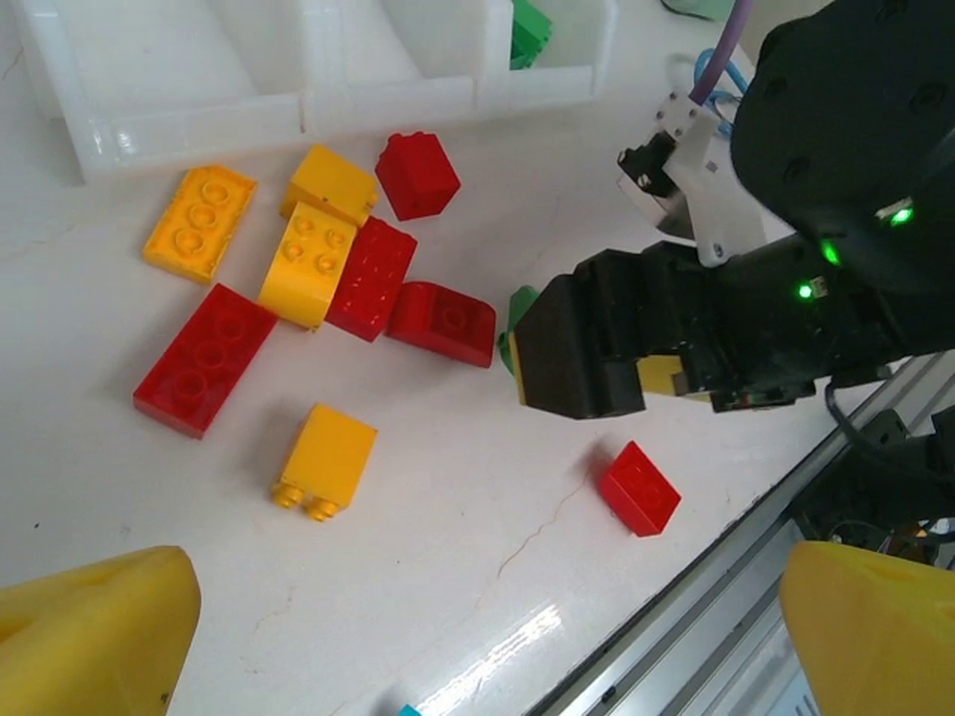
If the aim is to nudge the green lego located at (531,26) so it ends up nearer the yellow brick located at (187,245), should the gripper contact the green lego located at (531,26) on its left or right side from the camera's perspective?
Right

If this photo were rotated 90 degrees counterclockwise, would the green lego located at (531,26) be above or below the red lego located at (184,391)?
Above

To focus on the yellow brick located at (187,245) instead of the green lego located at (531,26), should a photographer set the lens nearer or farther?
Nearer

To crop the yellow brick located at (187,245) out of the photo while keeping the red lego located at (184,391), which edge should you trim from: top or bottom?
Top

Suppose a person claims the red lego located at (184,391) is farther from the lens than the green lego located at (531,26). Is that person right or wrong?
Wrong

